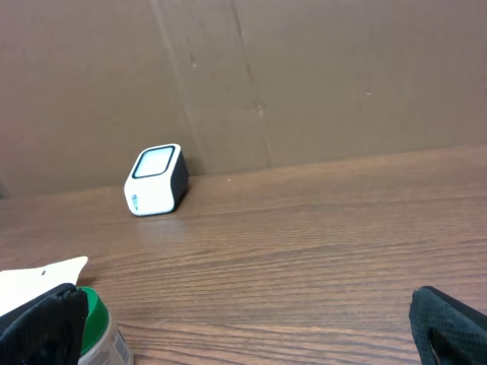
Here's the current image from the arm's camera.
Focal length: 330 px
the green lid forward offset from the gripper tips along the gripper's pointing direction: 11.8 cm
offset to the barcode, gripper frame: 11.9 cm to the left, 18.3 cm down and 12.9 cm forward
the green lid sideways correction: 12.8 cm to the left
